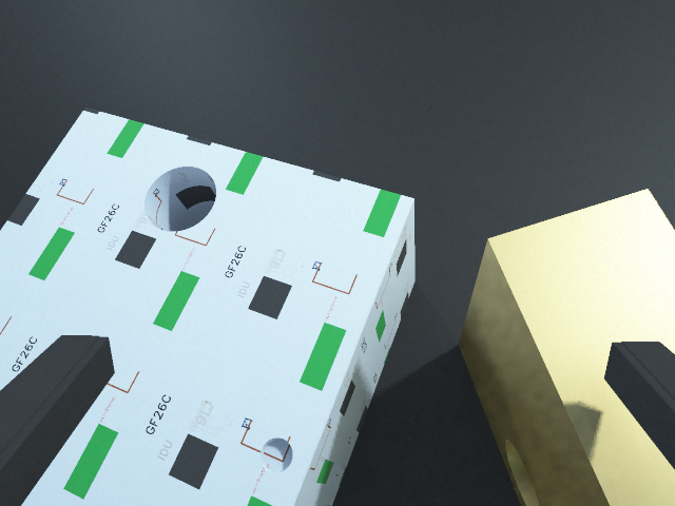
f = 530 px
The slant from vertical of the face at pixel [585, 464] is 1 deg.
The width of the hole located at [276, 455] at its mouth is 1 centimetre.
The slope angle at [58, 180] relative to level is 0 deg.
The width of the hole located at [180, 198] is 3 centimetres.
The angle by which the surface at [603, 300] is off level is 0 deg.
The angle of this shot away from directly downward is 26 deg.
